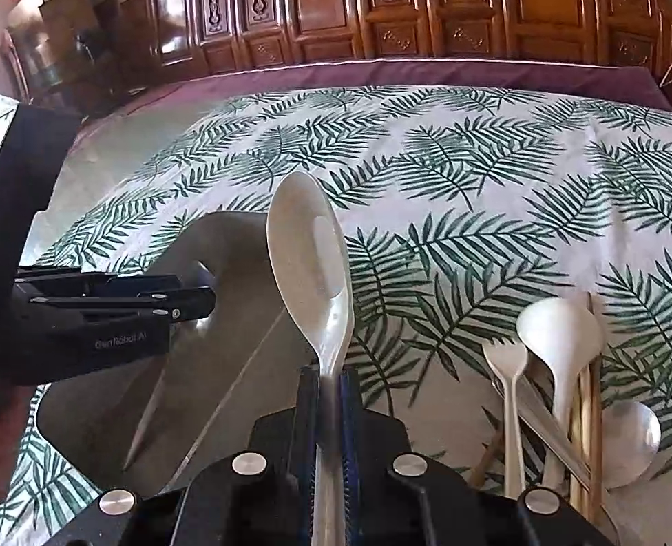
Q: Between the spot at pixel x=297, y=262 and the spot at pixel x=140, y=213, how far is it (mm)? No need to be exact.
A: 397
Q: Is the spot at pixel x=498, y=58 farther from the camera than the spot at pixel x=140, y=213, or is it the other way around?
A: spot at pixel x=498, y=58
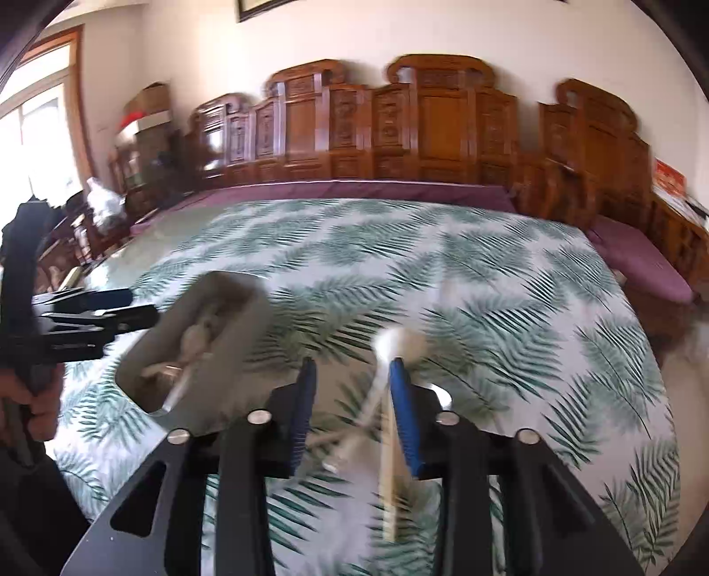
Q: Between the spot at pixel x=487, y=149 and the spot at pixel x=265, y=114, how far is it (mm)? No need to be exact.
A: 1202
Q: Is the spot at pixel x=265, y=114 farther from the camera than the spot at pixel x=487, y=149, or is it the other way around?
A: spot at pixel x=265, y=114
